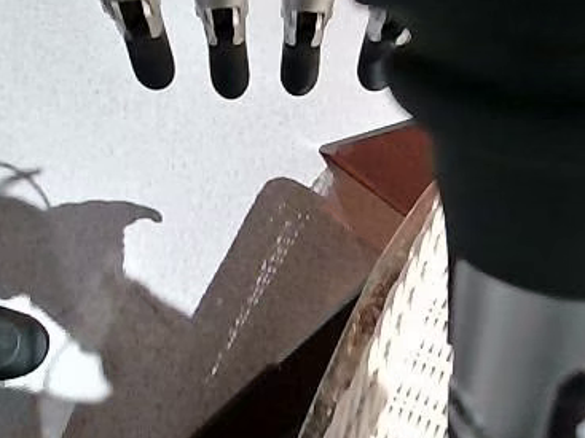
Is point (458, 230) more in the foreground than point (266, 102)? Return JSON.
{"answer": true}

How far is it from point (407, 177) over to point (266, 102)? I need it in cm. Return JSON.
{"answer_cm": 20}

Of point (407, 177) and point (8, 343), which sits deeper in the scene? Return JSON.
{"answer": "point (407, 177)"}

